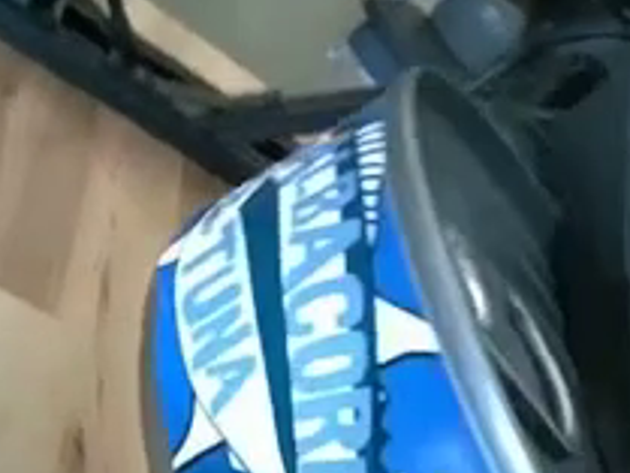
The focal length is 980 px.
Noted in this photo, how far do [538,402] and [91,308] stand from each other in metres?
0.390

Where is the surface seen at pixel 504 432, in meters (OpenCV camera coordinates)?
(0.015, 0.016, 0.078)

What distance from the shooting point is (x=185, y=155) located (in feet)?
2.047

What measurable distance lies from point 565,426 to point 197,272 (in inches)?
1.52

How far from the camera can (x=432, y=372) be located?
3.17 inches

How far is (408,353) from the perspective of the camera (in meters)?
0.082

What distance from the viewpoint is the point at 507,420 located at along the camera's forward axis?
0.256 ft

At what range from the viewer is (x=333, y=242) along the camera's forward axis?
0.090 m

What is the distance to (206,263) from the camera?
96 millimetres

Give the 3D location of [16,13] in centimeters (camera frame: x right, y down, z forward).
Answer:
(-16.6, -12.3, 57.3)

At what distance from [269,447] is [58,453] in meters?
0.316

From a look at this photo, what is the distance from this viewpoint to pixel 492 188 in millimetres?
111

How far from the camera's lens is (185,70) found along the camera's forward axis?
667mm

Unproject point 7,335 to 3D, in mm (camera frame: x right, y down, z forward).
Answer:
(-127, 42, 409)

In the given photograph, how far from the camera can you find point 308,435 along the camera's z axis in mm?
83
